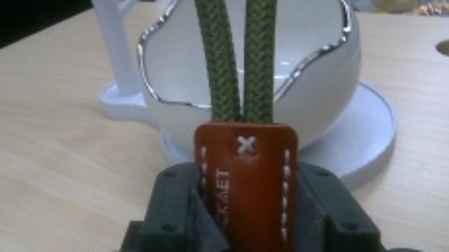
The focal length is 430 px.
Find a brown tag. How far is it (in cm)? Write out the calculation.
Position in the image: (246, 151)
Edge pixels: (205, 203), (293, 203)
Apparent span = 293 − 205 = 88 px
Actual span ≈ 1.7 cm
Depth = focal length × actual span ÷ apparent span = 430 × 1.7 ÷ 88 = 8.3 cm
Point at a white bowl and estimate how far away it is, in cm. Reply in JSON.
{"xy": [319, 32], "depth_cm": 26.5}
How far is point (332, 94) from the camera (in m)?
0.223
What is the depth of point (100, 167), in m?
0.317
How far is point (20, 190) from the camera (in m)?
0.307
